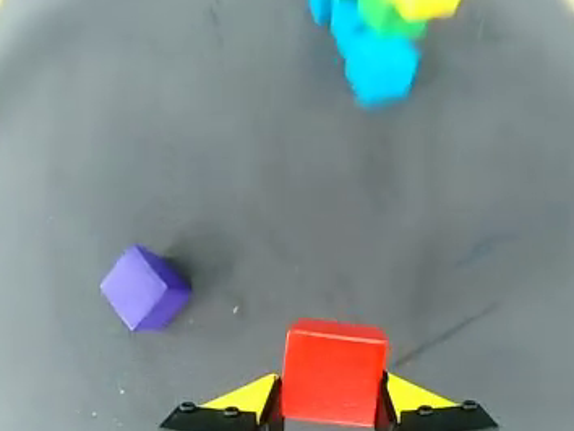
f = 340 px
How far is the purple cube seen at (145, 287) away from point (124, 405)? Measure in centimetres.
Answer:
8.4cm
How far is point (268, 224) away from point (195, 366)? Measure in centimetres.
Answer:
8.6cm
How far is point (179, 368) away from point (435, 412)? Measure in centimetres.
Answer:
14.2cm
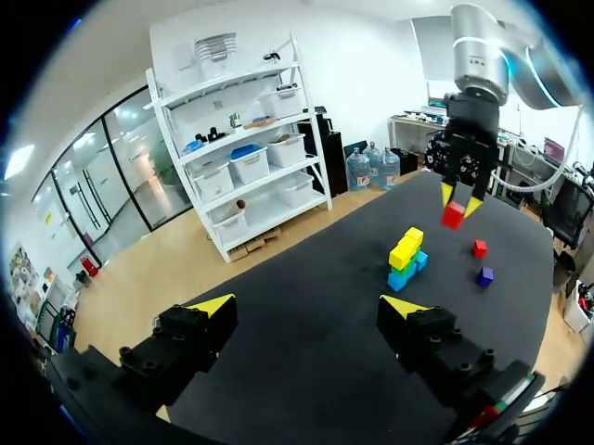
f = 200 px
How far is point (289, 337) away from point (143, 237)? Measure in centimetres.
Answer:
326.9cm
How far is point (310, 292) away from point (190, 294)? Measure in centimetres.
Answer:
144.3cm
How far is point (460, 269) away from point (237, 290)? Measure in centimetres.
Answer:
53.5cm
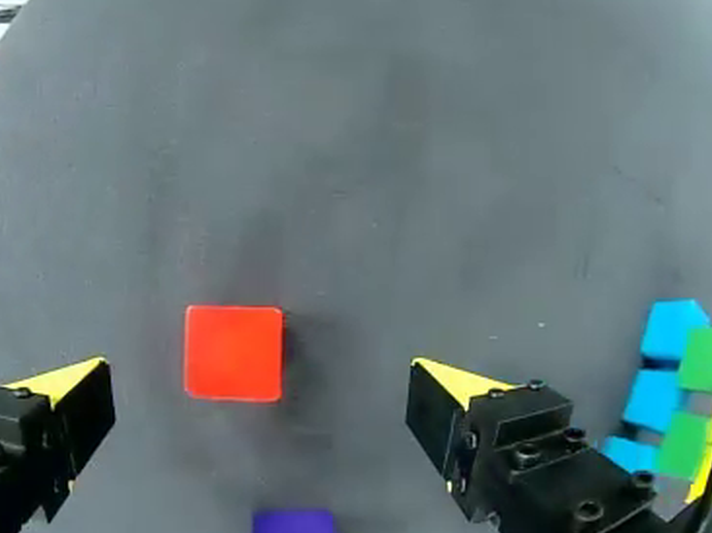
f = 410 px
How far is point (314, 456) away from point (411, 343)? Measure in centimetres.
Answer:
5.8cm
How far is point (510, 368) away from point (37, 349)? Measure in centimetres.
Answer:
19.9cm
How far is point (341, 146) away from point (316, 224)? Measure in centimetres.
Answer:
3.4cm
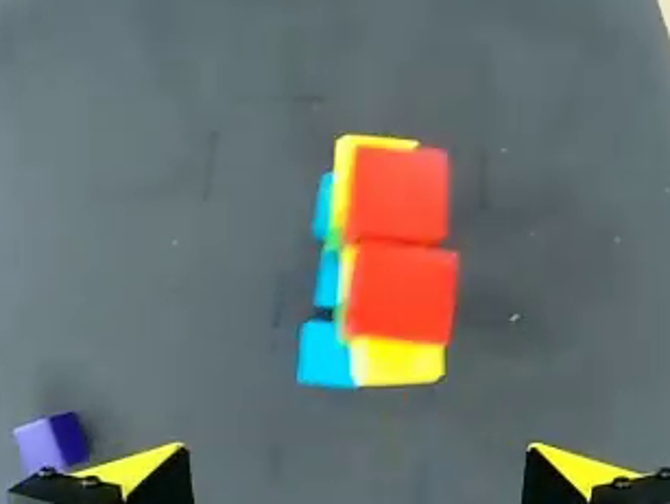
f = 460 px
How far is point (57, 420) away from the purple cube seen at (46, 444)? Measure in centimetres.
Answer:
1.7cm
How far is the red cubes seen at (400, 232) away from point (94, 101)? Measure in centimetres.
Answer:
24.5cm
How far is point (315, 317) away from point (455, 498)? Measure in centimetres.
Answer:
13.3cm
